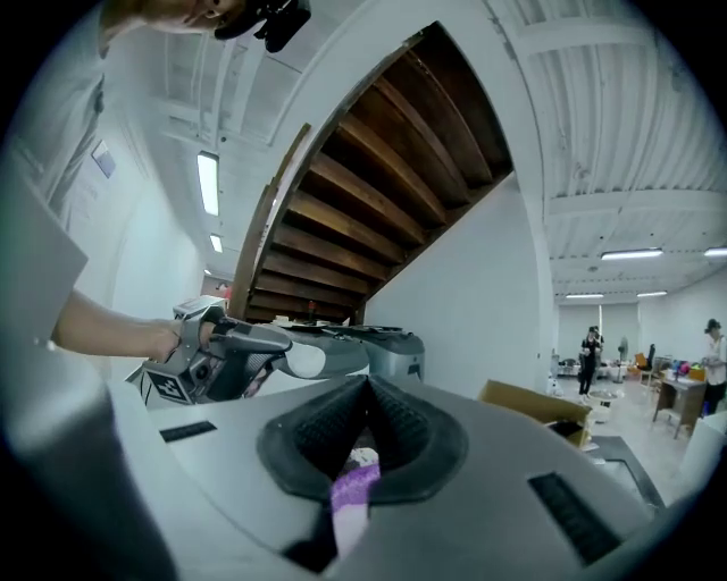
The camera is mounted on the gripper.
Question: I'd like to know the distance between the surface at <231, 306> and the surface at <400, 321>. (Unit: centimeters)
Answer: I'd say 159.9 centimeters.

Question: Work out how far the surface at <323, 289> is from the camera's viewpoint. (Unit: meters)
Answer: About 1.844 meters from the camera.

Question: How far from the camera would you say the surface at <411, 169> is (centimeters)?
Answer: It's roughly 105.0 centimeters from the lens.

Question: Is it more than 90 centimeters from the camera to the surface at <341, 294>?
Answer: yes

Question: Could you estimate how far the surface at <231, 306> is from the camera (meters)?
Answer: Its depth is about 1.293 meters.

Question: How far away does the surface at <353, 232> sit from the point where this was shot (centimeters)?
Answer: Roughly 127.8 centimeters from the viewpoint.

